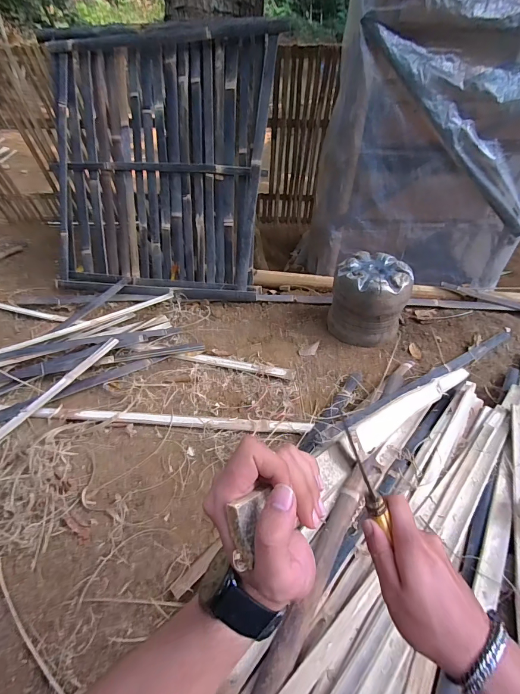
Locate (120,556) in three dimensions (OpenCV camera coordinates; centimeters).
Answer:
(-28.0, 42.1, 68.8)

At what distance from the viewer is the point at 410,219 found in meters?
1.417

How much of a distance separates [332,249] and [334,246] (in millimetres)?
17

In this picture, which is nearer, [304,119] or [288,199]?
[304,119]

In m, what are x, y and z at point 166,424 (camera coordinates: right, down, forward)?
(-0.255, 0.211, 0.932)

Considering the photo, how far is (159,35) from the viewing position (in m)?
1.179

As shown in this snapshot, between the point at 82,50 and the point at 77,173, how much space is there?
418 mm

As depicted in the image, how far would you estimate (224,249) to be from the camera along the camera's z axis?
1.378 m

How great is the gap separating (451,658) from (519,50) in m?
1.957

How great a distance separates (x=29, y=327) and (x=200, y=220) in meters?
0.782

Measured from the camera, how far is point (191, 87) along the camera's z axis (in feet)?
3.985

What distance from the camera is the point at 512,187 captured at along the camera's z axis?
130.4 cm

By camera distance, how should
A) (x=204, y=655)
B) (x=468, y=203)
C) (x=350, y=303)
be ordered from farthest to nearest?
1. (x=468, y=203)
2. (x=350, y=303)
3. (x=204, y=655)

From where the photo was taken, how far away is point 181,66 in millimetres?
1201

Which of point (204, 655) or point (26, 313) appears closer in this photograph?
point (204, 655)

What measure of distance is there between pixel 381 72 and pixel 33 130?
1.626 meters

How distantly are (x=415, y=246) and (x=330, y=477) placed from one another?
58.23 inches

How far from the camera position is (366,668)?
1.834ft

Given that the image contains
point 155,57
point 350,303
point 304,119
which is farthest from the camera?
point 304,119

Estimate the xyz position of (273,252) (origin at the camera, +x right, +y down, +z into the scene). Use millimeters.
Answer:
(77, -524, 1892)

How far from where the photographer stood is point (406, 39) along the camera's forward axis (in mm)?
1021

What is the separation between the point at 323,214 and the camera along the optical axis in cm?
150.1
